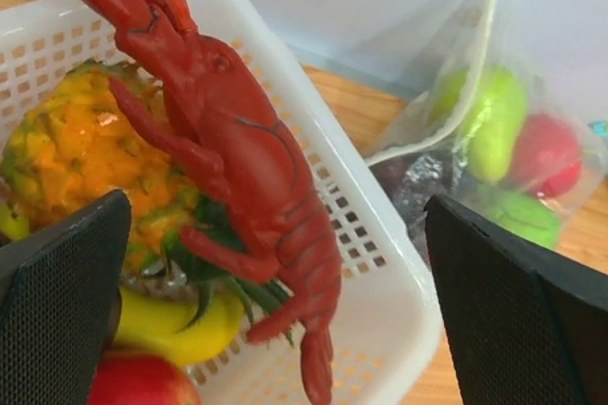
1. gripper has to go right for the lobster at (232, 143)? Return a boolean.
False
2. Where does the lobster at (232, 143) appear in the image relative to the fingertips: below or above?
Above
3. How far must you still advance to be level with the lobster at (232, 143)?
Approx. 2.6 inches
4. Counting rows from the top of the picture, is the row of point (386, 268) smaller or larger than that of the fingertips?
Larger
